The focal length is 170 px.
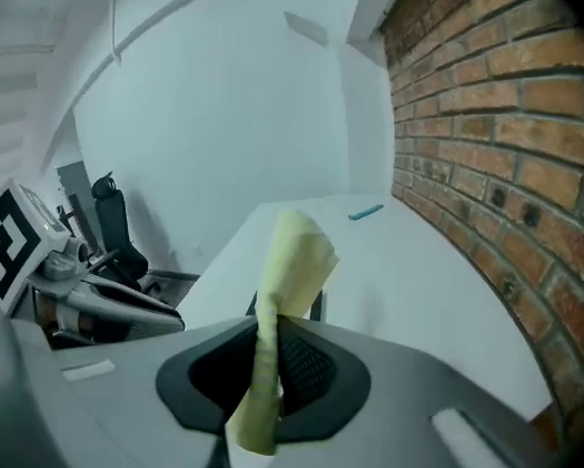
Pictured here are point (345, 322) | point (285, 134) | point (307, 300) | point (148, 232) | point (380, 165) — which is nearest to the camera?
point (307, 300)

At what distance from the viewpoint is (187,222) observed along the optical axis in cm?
110.1

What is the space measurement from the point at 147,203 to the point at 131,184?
230mm

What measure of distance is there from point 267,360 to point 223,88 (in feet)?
3.567

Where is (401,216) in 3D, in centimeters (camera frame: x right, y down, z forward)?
(34.7, -5.4, 49.3)

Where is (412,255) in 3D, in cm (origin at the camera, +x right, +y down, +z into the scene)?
(26.1, 4.6, 32.9)

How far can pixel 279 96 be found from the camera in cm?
67.1

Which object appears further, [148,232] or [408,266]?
[148,232]

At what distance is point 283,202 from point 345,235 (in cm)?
38.2

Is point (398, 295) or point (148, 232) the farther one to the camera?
point (148, 232)

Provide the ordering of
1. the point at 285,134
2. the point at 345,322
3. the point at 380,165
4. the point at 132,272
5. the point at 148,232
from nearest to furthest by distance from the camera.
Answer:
the point at 345,322
the point at 380,165
the point at 285,134
the point at 132,272
the point at 148,232

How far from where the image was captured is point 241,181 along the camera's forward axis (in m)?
0.903

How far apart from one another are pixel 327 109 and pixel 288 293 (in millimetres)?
825

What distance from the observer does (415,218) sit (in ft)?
1.538

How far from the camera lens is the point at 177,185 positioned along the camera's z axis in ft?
3.191

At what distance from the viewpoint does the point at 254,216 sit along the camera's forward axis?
2.072 ft

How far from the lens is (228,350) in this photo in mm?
69

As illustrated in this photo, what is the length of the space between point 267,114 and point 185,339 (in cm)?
92.1

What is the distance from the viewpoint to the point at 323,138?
0.714m

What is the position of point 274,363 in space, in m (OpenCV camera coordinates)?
(-0.009, 0.079, 0.087)

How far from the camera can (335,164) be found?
0.749 meters

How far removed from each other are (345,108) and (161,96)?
109.3 centimetres

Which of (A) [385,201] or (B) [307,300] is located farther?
(A) [385,201]
